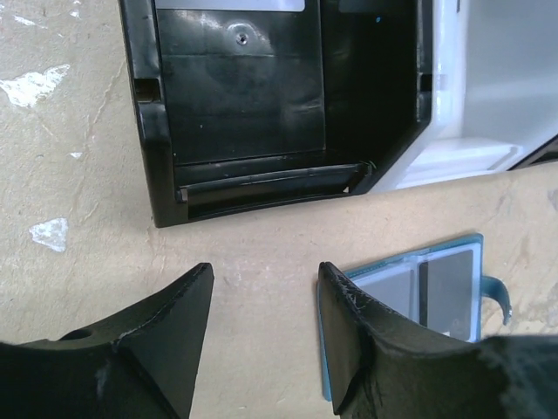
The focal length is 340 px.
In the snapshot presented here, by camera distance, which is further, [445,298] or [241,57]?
[445,298]

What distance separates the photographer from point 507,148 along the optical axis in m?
0.224

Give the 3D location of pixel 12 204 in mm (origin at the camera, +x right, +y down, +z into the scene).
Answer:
(-130, -4, 160)

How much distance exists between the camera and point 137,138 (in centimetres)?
17.6

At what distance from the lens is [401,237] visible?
260mm

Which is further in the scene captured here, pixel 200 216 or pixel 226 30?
pixel 226 30

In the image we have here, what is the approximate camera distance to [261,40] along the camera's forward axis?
0.617 feet

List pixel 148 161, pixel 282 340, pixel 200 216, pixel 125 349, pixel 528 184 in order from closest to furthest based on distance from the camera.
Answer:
pixel 125 349 < pixel 148 161 < pixel 200 216 < pixel 282 340 < pixel 528 184

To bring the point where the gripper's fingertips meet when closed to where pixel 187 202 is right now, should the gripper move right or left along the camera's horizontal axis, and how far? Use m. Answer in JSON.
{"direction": "left", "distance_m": 0.033}

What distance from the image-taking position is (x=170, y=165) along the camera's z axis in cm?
12.0

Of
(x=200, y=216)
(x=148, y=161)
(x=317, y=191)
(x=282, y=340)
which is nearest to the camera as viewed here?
(x=148, y=161)

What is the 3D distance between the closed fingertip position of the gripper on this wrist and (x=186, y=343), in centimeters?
5.3

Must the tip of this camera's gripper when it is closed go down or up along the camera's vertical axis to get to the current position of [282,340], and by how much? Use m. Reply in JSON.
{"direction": "down", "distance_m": 0.064}

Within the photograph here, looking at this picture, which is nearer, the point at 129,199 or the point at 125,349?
the point at 125,349

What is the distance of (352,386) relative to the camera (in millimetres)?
79

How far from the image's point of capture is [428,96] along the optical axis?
0.147 metres

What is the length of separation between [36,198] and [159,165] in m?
0.091

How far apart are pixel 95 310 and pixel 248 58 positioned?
0.531 feet

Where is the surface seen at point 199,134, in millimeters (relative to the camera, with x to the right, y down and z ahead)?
(-46, -42, 185)

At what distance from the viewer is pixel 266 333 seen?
0.230m

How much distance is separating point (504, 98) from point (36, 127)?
0.279 m

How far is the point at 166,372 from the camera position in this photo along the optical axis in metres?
0.084

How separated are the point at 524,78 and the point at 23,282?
0.316 meters

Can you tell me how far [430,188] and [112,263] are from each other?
225 millimetres

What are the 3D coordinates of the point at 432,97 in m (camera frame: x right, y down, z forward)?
(0.066, -0.050, 0.148)

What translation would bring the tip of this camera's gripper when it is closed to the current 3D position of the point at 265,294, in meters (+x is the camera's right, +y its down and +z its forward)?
(-0.004, 0.029, 0.076)

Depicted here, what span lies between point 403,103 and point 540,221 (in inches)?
10.42
